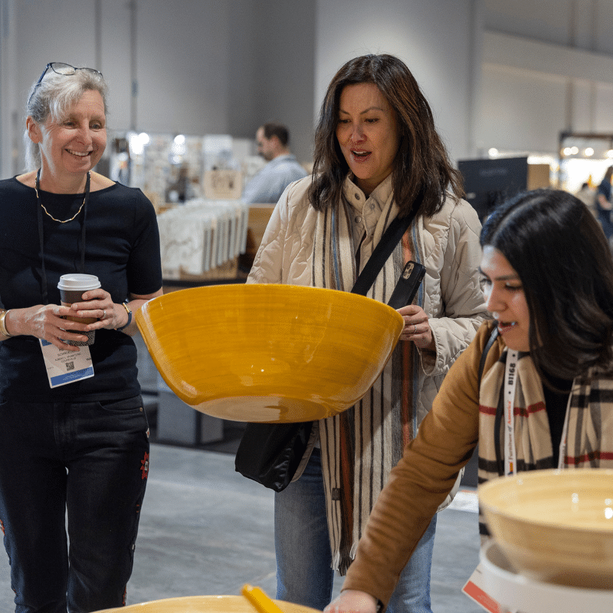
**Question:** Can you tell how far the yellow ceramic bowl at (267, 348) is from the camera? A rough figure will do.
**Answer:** about 202 cm

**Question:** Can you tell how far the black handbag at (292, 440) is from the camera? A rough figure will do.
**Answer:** about 241 cm

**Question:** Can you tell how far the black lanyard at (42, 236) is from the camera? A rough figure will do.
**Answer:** about 251 cm

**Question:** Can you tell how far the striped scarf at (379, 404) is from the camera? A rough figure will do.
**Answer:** about 245 cm

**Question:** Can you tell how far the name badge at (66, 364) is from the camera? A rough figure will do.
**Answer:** about 246 cm

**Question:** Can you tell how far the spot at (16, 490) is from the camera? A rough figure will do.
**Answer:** about 250 cm

